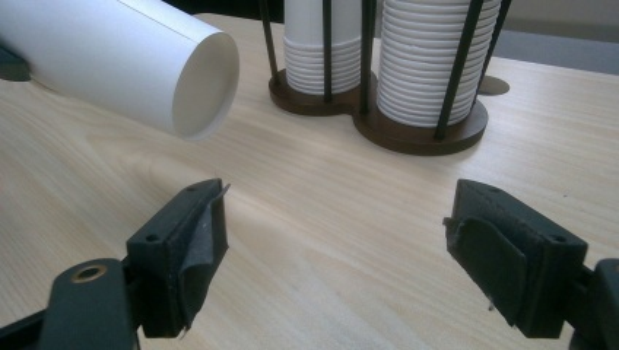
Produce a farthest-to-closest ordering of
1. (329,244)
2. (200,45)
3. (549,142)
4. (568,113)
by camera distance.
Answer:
(568,113)
(549,142)
(329,244)
(200,45)

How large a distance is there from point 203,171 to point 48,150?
14.9 centimetres

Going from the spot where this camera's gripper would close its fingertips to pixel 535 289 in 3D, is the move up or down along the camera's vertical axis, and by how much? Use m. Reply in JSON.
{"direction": "down", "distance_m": 0.018}

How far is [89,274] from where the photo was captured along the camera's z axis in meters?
0.061

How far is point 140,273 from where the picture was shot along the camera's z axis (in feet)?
0.215

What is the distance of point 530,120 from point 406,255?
0.182 meters

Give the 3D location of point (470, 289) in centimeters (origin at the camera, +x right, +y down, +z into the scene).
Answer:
(7.8, 5.5, 15.2)

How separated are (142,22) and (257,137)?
0.142 metres

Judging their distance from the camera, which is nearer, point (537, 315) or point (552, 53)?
point (537, 315)

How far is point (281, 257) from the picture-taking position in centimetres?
17.3

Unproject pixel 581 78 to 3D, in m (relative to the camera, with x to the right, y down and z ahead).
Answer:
(0.270, -0.096, 0.312)

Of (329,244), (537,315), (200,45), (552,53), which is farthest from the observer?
(552,53)

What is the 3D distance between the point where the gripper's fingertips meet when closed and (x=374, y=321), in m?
0.071

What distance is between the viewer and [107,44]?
12.6cm

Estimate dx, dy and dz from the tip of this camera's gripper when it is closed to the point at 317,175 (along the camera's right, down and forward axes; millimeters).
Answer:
(-3, -6, 111)

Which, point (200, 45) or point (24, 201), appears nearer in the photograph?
point (200, 45)

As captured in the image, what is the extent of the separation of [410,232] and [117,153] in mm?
235

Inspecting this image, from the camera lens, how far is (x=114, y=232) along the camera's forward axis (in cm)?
19.4

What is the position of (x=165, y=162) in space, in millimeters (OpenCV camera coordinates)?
(-111, -10, 246)

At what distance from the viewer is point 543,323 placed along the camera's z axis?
69 mm

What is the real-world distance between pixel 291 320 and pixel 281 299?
12mm

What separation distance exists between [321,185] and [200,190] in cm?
13.2

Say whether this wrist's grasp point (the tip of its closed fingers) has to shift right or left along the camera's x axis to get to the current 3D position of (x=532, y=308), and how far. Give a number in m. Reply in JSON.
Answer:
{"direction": "right", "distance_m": 0.040}

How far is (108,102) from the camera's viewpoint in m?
0.139

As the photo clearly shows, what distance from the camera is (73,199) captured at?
8.67 inches

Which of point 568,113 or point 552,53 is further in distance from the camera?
point 552,53

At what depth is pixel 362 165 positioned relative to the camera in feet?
0.749
